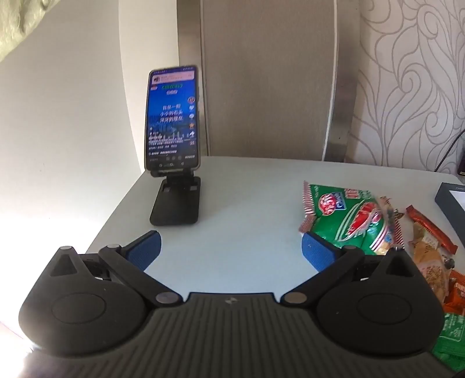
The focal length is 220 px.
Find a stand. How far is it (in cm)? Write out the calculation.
Pixel: (178, 197)
Endpoints: (156, 196), (199, 199)
Apparent span = sqrt((199 - 156)^2 + (199 - 196)^2) = 43 px
Actual span ≈ 6.5 cm
Depth = focal length * actual span / apparent span = 220 * 6.5 / 43 = 33.3 cm
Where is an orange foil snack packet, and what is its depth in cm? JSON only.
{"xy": [417, 217], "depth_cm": 24.6}
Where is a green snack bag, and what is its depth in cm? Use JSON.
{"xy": [343, 215], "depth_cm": 19.7}
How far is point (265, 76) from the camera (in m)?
0.413
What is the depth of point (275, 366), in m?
0.034
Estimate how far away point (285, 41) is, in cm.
36.4
